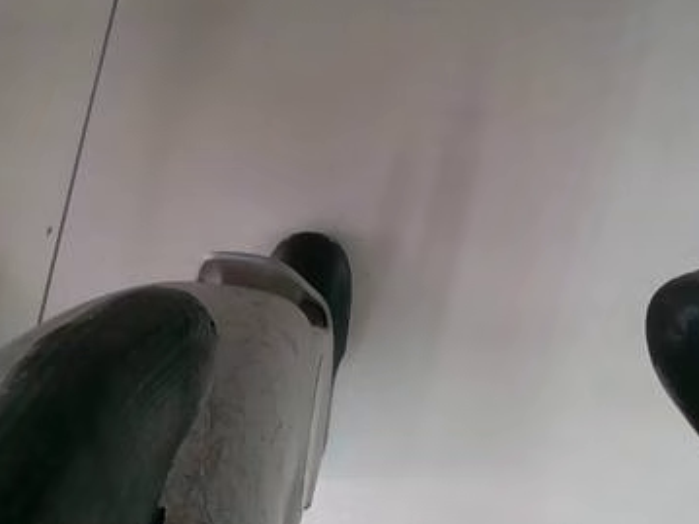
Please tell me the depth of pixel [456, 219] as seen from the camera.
573mm

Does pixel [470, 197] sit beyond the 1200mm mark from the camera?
No

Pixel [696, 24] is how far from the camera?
569mm

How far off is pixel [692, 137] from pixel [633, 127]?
45mm

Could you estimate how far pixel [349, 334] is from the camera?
576mm

